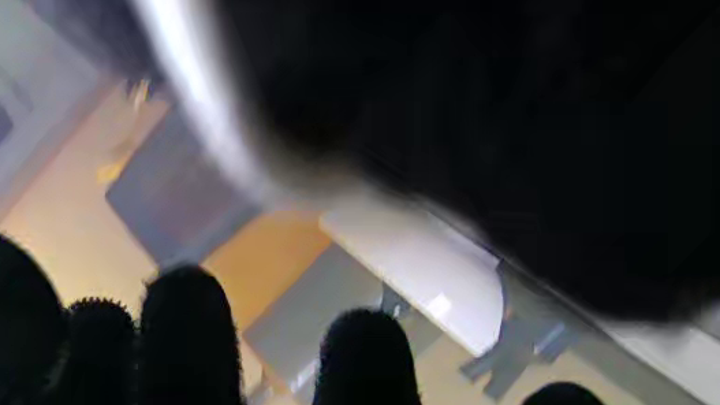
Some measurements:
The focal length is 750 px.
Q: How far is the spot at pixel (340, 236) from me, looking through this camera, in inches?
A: About 18 inches
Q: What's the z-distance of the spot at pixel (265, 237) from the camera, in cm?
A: About 49 centimetres
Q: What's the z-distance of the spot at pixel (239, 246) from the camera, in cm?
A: About 50 centimetres
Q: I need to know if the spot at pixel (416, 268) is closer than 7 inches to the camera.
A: No
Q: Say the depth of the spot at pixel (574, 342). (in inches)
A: About 15 inches
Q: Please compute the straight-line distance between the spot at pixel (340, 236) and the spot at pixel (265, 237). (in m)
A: About 0.06 metres
